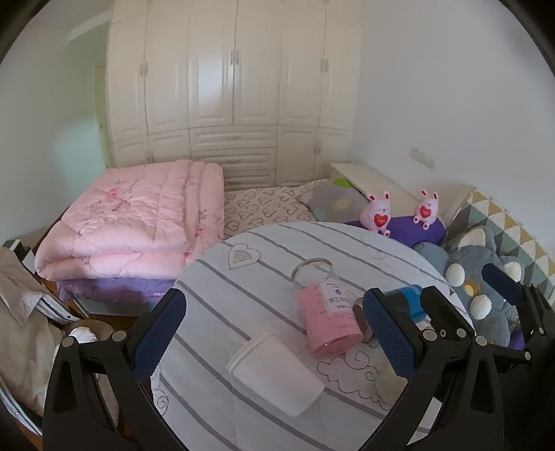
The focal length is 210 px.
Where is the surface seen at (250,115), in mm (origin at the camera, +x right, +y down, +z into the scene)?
(-193, -979, 1664)

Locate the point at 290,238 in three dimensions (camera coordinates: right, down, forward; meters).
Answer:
(0.037, 0.020, 0.452)

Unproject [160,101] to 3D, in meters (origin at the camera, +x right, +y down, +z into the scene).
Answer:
(-0.956, -1.086, 1.409)

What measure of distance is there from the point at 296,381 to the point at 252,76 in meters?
1.938

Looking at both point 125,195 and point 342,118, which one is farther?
point 342,118

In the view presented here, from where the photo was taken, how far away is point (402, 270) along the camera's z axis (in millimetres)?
374

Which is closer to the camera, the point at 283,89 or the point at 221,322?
the point at 221,322

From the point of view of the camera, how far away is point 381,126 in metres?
1.473

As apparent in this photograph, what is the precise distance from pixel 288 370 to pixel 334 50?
221.6 centimetres

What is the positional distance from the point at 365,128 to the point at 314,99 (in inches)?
21.45

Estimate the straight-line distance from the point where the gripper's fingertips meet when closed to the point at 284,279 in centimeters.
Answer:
23.3

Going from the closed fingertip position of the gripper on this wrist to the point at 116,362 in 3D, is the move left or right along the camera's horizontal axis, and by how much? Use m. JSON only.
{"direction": "left", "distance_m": 0.052}

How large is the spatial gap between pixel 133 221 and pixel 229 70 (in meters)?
1.460

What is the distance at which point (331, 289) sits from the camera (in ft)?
0.862

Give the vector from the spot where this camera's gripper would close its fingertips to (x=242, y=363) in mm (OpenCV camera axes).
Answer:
(-30, 100, 51)

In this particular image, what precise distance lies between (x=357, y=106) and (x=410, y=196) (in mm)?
1081

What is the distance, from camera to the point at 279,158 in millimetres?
1939

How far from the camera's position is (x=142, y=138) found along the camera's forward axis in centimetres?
154.1

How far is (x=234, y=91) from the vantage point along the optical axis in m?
1.518

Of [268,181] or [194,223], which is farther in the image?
[268,181]

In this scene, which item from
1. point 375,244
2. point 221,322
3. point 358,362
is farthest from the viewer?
point 375,244

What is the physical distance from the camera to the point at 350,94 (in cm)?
166.6

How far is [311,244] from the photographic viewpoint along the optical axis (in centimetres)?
43.8

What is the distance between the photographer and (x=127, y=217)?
75.9 centimetres

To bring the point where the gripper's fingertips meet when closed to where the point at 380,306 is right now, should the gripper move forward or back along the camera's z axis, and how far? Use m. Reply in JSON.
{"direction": "back", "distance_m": 0.044}

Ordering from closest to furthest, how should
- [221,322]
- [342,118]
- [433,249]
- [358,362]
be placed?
1. [358,362]
2. [221,322]
3. [433,249]
4. [342,118]

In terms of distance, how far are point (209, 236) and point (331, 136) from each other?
162.7 centimetres
